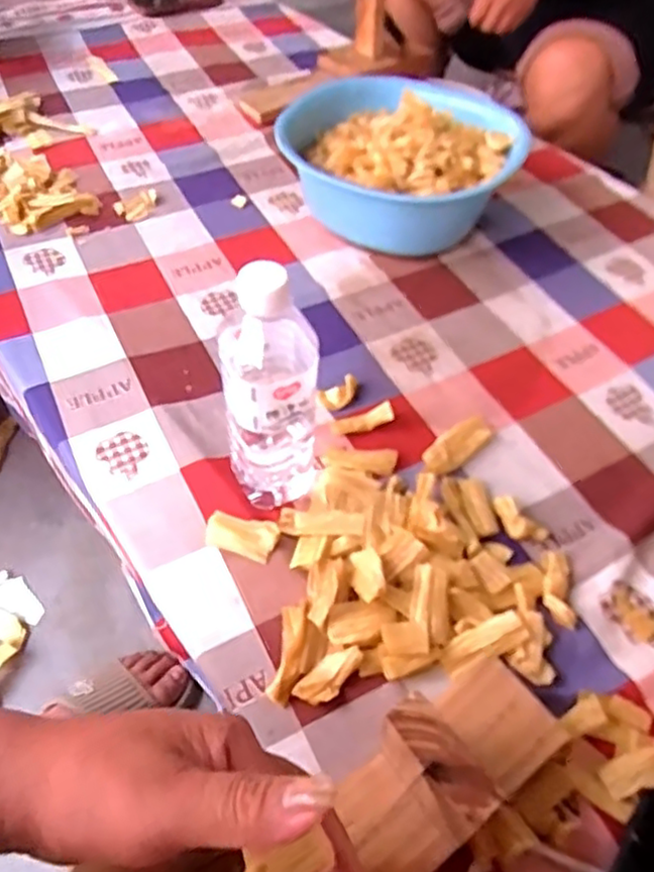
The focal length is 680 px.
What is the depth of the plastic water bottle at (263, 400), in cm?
49.6
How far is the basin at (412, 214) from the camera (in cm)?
79.2
